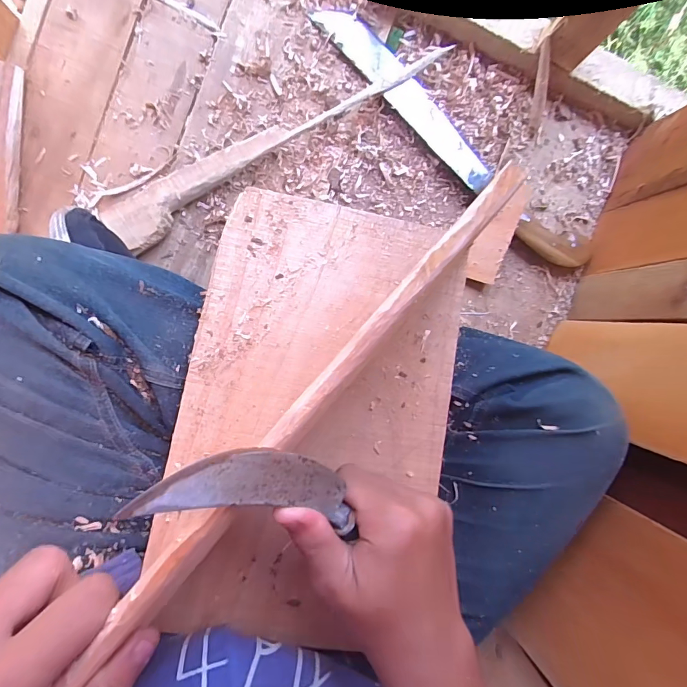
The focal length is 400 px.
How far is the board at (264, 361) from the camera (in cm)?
30.2
